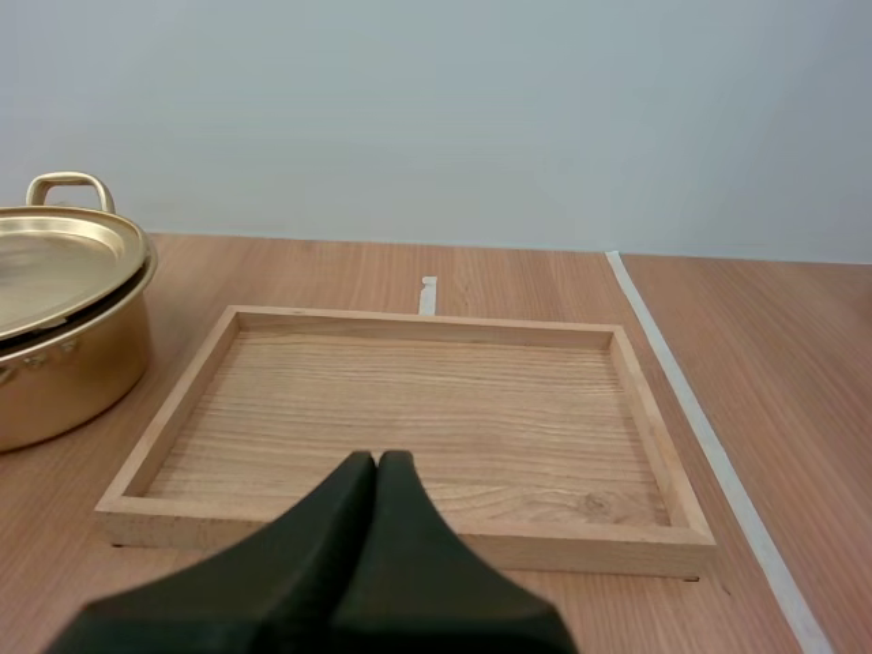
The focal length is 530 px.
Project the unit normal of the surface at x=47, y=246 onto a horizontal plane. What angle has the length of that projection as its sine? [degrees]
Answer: 13°
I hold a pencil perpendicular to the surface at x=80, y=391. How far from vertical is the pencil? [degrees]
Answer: 79°
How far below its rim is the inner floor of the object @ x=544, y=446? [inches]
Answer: 0.6 inches
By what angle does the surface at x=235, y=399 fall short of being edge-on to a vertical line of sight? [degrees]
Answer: 90°
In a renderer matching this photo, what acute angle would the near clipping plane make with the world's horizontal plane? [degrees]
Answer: 55°
